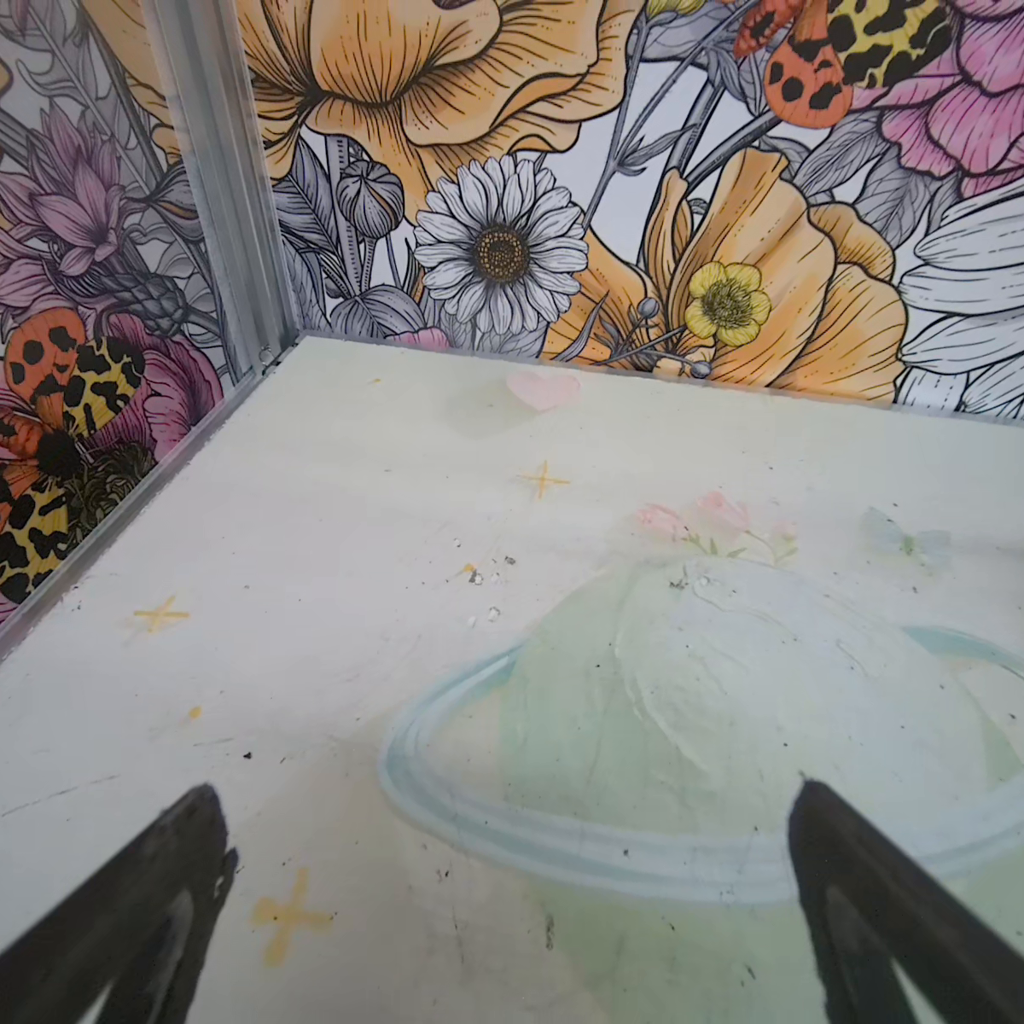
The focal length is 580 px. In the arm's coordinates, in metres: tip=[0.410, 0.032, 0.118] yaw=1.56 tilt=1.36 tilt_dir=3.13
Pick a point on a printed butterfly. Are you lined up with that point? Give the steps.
Printed butterfly: pixel (4, 503)
Where the gripper would land, going straight down: (494, 1008)
Gap right in the image ≈ -0.257 m
Gap up in the image ≈ 0.189 m
Image right, in the arm's axes = (cos(yaw), sin(yaw)) = (cos(1.56), sin(1.56)) = (0.011, 1.000)
Image up, in the arm's axes = (-sin(yaw), cos(yaw)) = (-1.000, 0.011)
Move = gap right × image right + gap up × image up = -0.257 × (0.011, 1.000) + 0.189 × (-1.000, 0.011) = (-0.192, -0.255) m
Target = tip + move = (0.410, 0.032) + (-0.192, -0.255) = (0.218, -0.223) m
Distance to move = √((-0.192)² + (-0.255)²) = 0.319 m
Lined up (within 0.02 m)? 0.319 ≥ 0.02, so no
